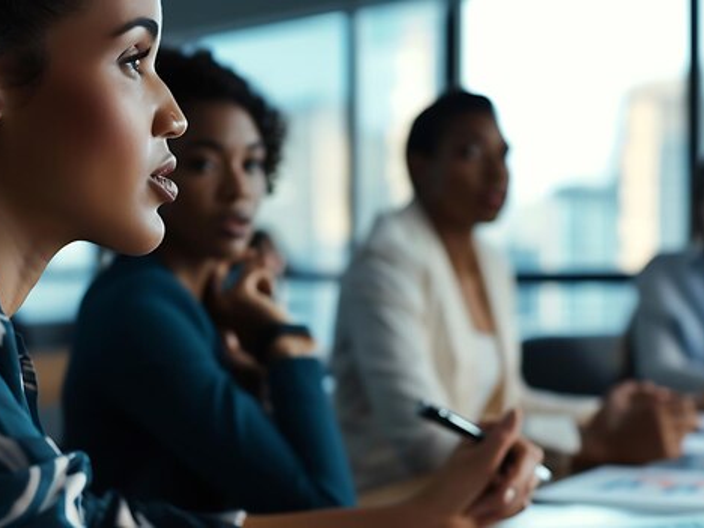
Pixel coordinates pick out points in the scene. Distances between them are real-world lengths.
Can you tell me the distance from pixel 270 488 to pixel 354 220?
13.1 ft

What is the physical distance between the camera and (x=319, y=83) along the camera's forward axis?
5190mm

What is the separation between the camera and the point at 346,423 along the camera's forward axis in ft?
4.63

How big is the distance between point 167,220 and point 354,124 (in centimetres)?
395

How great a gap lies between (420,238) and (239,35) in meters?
2.72

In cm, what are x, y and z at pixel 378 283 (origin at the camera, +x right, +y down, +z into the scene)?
(3, 2, 143)

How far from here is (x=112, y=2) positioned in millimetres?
517

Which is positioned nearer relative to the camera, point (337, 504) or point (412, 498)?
point (412, 498)

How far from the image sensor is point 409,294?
1408 millimetres

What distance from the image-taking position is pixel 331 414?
1072mm

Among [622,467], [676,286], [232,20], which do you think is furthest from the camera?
[232,20]

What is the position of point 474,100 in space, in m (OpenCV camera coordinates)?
(0.12, -0.16, 1.08)

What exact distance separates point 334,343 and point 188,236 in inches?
17.7

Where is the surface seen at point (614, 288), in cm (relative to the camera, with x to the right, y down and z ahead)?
(85, 8, 374)

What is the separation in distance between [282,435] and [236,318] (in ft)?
0.50

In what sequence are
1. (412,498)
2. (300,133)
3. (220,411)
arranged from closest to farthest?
(412,498)
(220,411)
(300,133)

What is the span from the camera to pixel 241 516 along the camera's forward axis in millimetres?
645

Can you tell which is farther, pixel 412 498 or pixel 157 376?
pixel 157 376

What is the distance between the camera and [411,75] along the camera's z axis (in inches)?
110

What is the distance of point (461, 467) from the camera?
31.2 inches

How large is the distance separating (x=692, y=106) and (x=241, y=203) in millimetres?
2498

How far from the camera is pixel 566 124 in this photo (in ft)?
4.45

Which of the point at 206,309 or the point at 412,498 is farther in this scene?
the point at 206,309
